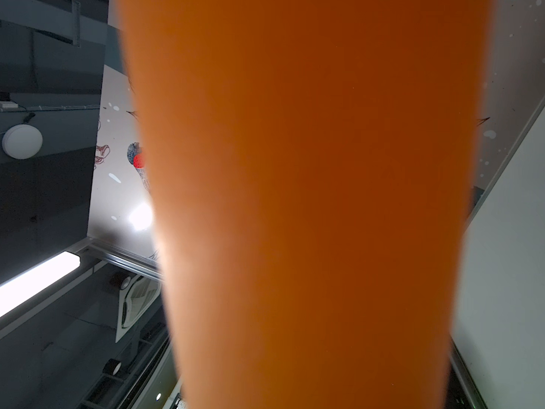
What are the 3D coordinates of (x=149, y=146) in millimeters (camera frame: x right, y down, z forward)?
(-31, -14, 71)

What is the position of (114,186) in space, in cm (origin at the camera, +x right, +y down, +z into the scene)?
(-44.1, -5.0, 79.1)

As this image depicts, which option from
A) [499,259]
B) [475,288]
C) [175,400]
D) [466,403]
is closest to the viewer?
[466,403]

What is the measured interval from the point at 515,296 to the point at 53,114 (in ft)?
9.440

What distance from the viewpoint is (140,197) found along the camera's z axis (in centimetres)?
78.5

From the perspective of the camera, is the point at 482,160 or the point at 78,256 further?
the point at 78,256

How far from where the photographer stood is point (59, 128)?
2.284 metres

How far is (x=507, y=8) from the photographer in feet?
1.428

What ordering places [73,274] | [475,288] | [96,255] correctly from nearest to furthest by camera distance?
[475,288], [73,274], [96,255]

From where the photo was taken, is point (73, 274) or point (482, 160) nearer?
point (482, 160)

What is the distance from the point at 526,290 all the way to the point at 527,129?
339 millimetres

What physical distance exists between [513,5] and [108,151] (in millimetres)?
1009

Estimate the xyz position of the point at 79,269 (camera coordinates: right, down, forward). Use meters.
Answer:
(-0.521, 0.165, 0.782)

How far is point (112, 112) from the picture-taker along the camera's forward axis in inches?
28.13

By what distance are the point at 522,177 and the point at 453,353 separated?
13.22 inches

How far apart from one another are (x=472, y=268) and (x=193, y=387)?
578 millimetres

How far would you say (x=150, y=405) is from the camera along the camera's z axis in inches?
3.63

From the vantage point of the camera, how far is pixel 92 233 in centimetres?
86.6

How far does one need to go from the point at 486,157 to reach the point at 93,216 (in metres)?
1.093

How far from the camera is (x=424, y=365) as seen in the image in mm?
67

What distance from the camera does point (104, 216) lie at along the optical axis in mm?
834

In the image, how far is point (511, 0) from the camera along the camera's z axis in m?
0.429

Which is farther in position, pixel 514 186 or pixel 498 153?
pixel 498 153
